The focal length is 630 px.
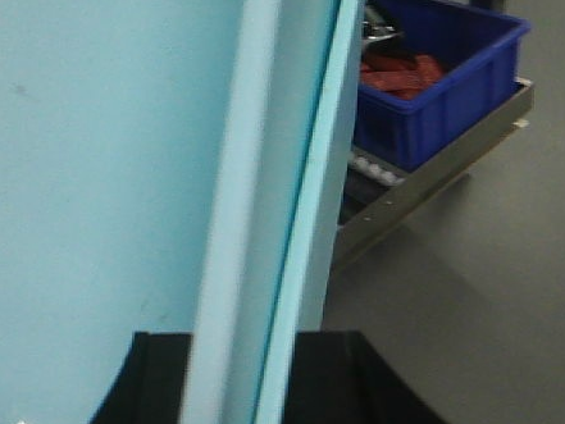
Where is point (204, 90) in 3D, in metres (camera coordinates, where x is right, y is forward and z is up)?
(-0.027, 0.215, 0.042)

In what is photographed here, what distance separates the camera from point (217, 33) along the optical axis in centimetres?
21.4

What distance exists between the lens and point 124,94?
0.707 ft

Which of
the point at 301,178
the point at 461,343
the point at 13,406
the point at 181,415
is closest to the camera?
the point at 181,415

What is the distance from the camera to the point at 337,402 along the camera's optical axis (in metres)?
0.10

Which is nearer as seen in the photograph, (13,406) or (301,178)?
(301,178)

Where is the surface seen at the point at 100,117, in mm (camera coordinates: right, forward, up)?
(-63, 216, 33)

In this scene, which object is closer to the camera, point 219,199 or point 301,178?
point 219,199

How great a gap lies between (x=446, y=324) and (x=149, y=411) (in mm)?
1156

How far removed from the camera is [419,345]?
132.0 centimetres

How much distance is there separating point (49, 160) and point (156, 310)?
0.07 metres

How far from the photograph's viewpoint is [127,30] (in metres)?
0.21

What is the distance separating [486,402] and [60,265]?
98.7cm

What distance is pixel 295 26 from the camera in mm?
112

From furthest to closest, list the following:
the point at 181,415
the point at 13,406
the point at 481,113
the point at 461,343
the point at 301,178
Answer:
the point at 481,113 → the point at 461,343 → the point at 13,406 → the point at 301,178 → the point at 181,415

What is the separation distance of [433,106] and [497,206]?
0.797 ft

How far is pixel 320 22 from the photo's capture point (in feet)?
0.42

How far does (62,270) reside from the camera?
215 millimetres

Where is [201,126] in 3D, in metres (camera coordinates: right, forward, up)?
(-0.028, 0.215, 0.030)

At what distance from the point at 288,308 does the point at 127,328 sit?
0.11 meters

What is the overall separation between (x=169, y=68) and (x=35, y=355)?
109 millimetres

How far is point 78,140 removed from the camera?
21.6cm

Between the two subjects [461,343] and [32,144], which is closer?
[32,144]
